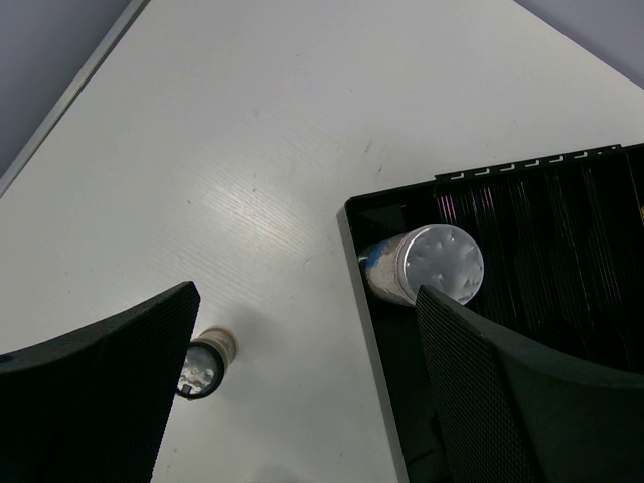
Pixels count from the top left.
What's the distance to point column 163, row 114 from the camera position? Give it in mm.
398 millimeters.
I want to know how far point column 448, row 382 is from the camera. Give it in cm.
11.1 centimeters.
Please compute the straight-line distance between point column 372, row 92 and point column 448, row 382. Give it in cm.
37.3 centimeters.
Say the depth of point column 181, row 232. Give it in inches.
15.3 inches.
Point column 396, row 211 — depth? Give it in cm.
41.1 centimeters.
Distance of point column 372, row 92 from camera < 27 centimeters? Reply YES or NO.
NO.
